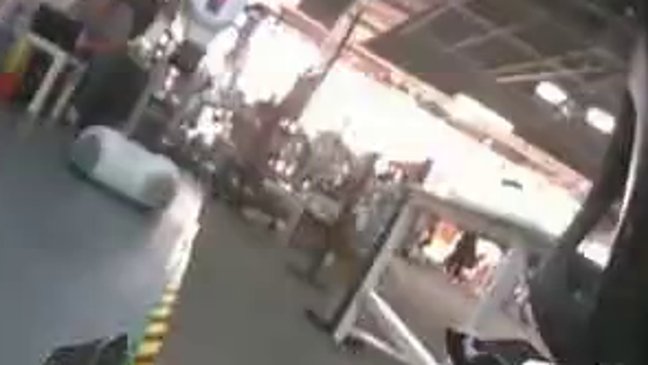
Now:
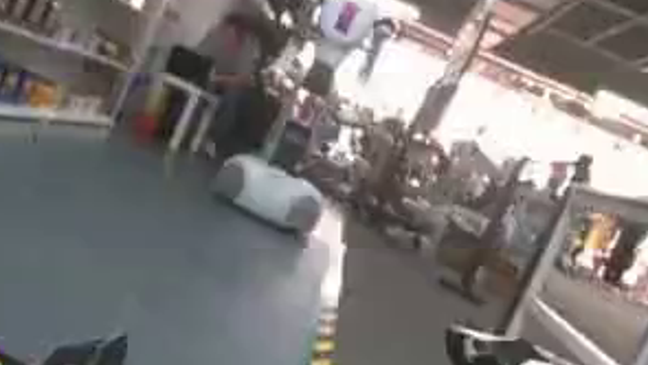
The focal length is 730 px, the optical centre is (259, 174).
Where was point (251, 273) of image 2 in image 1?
[93, 250]
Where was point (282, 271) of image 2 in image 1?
[129, 250]
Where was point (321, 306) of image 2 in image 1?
[163, 288]
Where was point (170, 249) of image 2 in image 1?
[7, 220]
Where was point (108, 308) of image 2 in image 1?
out of view
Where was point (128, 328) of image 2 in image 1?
out of view
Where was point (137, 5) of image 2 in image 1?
out of view
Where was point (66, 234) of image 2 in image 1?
out of view
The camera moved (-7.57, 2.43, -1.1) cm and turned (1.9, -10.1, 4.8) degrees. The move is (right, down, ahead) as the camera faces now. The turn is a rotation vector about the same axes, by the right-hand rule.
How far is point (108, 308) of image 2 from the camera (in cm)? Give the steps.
Match in image 1: out of view, so can't triangulate
Estimated depth ≈ 169.9 cm
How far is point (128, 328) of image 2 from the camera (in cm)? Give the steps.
Match in image 1: out of view, so can't triangulate
Estimated depth ≈ 163.5 cm
